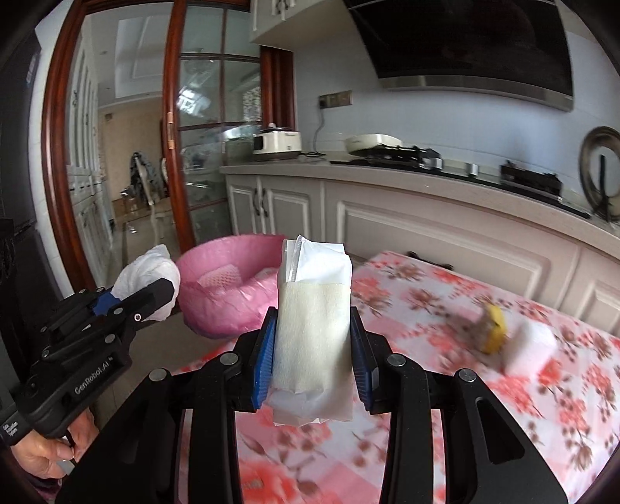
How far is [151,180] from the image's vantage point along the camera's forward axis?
2.080 meters

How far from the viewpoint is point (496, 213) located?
38.4 cm

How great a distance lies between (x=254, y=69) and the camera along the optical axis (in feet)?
4.095

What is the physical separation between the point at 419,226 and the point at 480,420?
0.565 m

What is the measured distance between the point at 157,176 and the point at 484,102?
2.943 meters

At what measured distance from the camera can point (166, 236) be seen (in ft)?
8.279

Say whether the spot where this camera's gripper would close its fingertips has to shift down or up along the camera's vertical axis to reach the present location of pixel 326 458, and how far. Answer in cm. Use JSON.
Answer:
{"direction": "down", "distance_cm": 16.3}

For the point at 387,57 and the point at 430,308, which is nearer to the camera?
the point at 430,308

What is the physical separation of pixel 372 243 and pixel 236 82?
1404 mm

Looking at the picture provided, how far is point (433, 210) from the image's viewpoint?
50.1 centimetres

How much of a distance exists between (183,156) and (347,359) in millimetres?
1477

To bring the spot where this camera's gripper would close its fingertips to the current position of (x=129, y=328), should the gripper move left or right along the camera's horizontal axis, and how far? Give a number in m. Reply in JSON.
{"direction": "left", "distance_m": 0.107}

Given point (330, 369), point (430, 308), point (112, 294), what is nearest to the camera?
point (330, 369)

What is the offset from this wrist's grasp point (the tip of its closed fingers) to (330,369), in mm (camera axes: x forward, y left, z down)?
(-37, -7, 11)

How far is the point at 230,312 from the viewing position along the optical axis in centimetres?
33.4

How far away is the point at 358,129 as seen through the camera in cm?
116.8

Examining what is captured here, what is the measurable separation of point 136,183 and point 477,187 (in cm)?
285.7

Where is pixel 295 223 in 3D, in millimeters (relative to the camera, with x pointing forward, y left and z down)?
(912, 65, -125)

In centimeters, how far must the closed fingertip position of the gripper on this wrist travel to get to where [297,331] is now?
3.4

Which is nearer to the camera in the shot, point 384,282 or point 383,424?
point 383,424

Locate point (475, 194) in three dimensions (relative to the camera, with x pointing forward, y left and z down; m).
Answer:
(0.392, -0.332, -0.126)

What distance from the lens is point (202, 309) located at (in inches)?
13.36

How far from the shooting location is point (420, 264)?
20.66 inches

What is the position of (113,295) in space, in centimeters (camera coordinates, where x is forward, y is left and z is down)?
(13.0, 14.7, 2.9)

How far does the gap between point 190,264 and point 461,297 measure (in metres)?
0.553

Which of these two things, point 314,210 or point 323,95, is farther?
point 323,95

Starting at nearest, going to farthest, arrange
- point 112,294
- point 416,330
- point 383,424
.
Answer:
point 112,294 < point 383,424 < point 416,330
